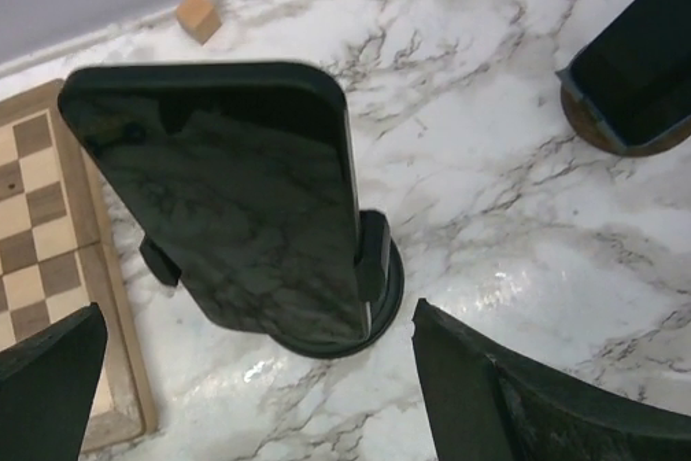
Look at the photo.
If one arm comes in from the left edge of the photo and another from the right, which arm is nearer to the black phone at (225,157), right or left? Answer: left
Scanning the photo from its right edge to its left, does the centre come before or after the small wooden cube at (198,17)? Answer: before
